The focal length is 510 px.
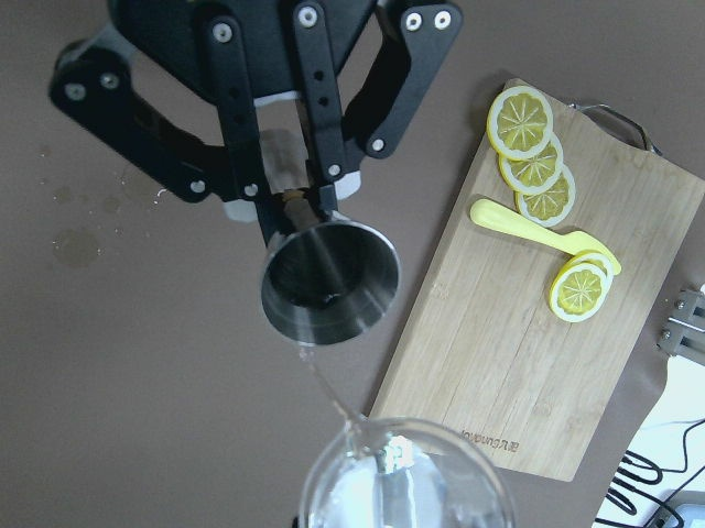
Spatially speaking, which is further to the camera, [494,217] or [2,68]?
[494,217]

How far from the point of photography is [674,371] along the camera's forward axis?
698 millimetres

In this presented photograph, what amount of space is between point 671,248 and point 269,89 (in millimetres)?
472

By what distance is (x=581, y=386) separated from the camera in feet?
1.635

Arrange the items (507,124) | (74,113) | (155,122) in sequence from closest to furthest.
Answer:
(74,113), (155,122), (507,124)

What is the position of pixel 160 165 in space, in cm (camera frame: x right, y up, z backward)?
(-6.5, 3.3, -17.2)

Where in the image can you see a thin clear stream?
(327, 387)

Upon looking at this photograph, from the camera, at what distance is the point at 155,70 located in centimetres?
35.3

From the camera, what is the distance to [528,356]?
473 millimetres

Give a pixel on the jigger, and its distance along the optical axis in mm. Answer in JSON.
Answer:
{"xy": [331, 281], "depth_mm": 181}

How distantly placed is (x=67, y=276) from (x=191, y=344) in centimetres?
10.1

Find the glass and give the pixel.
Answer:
(402, 480)

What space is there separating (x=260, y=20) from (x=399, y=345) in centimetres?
33.3

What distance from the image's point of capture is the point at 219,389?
41.3 centimetres

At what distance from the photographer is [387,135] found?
189 mm

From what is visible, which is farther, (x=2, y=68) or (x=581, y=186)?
(x=581, y=186)

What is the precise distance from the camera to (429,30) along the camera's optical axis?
0.168 meters

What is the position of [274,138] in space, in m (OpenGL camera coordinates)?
(-0.034, 0.054, -0.221)

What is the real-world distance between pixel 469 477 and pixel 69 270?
0.990 feet

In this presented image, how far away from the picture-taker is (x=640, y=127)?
0.468 metres
